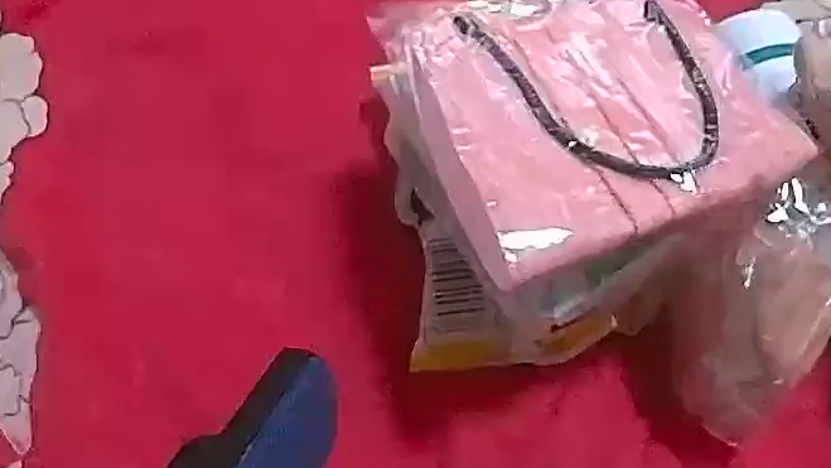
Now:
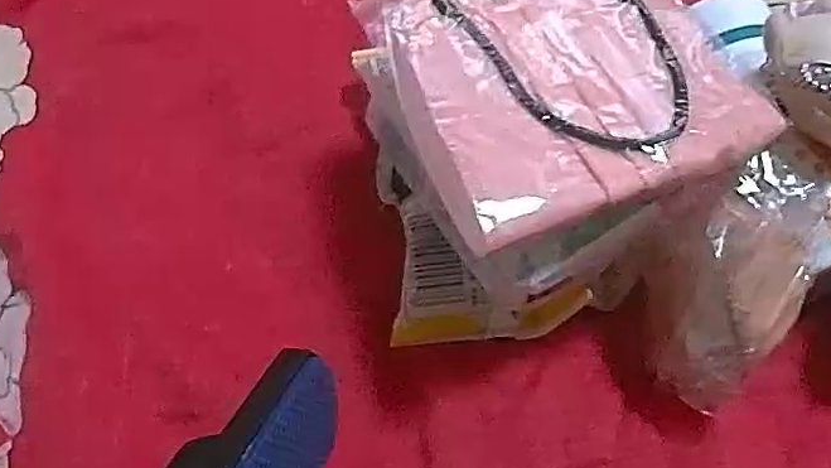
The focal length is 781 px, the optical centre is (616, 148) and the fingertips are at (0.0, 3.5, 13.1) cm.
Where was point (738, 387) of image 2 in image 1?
[765, 419]
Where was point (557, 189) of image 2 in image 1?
[584, 220]
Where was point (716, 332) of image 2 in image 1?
[744, 363]
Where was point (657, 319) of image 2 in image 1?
[683, 348]
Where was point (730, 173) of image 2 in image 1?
[761, 201]
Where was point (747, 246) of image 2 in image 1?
[776, 275]
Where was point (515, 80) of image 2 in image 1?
[539, 104]
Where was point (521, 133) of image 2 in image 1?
[546, 160]
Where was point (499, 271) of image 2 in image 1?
[524, 303]
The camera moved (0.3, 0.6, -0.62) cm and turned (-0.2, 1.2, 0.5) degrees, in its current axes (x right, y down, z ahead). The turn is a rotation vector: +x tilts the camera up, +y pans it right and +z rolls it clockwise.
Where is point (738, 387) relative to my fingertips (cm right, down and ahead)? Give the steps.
Match in image 1: (765, 419)
Lens distortion: too large to triangulate
Estimated depth ~ 21.2 cm
Right of the camera ~ 3.5 cm
Down from the camera ~ 6.8 cm
Offset = (right, down, depth) - fingertips = (3.5, 6.8, 21.2) - (0.0, 3.5, 13.1) = (3.5, 3.3, 8.1) cm
Would closing now pinch that exact spot? no
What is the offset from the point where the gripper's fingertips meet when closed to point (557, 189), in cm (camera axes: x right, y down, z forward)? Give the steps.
Match in image 1: (584, 220)
Lens distortion: small
Without the rotation = (584, 220) rotated by (0.2, -1.2, -0.5) degrees = (568, 218)
Disparity in y = 218 - 189 = 29 px
Pixels from centre = 218 - 148 = 70 px
Depth = (focal length * move down - pixels from centre * move ahead) / disparity = (781 * 0.6 - 70 * (-0.62)) / 29 = (468.6 - (-43.4)) / 29 = 512 / 29 = 17.7 cm
Right of the camera = (x - centre x) * depth / focal length = (557 - 616) * 17.7 / 781 = -1.3 cm
Down from the camera = (y - centre y) * depth / focal length = (189 - 148) * 17.7 / 781 = 0.9 cm
Offset = (right, down, depth) - fingertips = (-1.3, 0.9, 17.7) - (0.0, 3.5, 13.1) = (-1.3, -2.6, 4.6) cm
Would closing now pinch that exact spot? no
